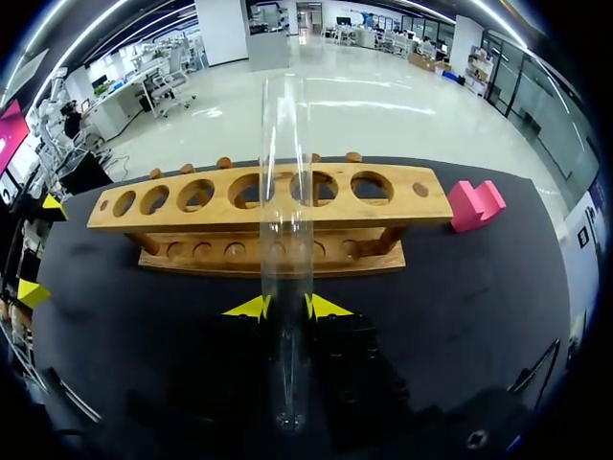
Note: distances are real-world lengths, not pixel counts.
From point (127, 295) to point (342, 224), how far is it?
21.0 cm

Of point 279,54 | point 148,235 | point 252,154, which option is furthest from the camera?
point 279,54

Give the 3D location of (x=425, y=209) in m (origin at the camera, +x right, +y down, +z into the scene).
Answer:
(0.065, -0.007, 0.085)

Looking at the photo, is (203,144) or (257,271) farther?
(203,144)

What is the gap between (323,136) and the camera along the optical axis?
5.221 feet

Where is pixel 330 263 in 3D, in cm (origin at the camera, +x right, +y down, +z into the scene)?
(2.7, 3.0, 14.9)

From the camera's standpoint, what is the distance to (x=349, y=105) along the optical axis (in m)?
1.90

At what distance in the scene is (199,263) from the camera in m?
0.15

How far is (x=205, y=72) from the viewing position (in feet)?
10.66

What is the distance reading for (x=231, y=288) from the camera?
150mm

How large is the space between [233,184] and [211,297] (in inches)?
3.97

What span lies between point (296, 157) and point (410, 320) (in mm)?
146

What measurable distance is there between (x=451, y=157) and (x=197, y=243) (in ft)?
7.20

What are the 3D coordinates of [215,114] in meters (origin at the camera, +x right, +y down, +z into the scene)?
(-0.894, -1.242, 1.942)

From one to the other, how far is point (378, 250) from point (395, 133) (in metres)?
1.93

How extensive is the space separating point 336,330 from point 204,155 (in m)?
1.77

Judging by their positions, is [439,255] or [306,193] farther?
[439,255]

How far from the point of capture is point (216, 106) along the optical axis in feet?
6.75

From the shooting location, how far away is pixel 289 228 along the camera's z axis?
0.08m

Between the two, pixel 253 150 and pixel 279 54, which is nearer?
pixel 253 150

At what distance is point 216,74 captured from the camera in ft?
9.82

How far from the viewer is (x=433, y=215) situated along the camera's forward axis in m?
0.08

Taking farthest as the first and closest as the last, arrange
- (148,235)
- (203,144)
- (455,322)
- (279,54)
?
(279,54) > (203,144) > (148,235) > (455,322)
